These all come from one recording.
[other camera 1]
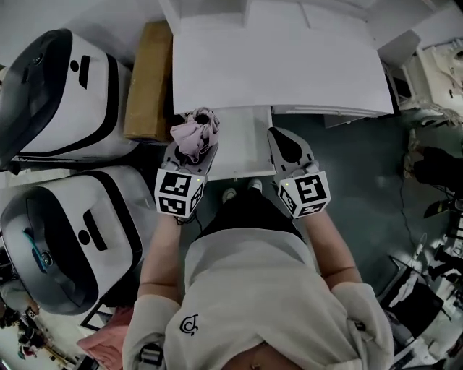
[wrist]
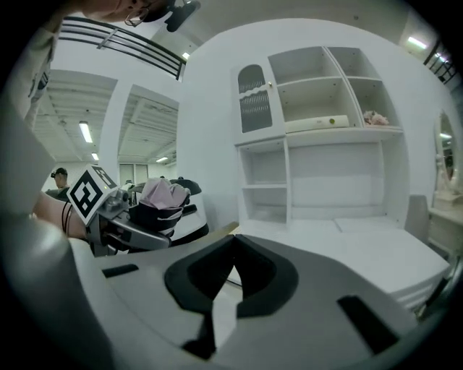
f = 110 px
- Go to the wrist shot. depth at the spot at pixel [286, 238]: 0.460 m
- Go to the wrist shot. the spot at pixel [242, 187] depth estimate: 0.628 m
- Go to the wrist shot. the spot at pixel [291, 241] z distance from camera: 0.428 m
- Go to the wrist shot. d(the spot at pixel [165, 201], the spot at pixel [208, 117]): 1.137 m
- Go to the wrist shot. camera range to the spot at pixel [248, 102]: 0.550 m
